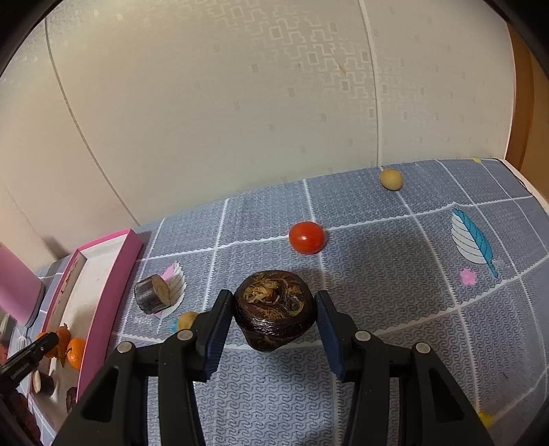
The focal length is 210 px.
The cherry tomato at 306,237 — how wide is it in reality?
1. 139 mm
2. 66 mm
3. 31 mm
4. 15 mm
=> 3
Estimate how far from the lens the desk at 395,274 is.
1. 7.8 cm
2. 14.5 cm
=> 2
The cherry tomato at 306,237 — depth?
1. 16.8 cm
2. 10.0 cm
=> 1
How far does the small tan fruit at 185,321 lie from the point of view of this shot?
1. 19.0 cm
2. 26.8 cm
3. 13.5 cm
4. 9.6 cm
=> 3
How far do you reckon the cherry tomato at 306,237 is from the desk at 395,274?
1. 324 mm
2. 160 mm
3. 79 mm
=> 3
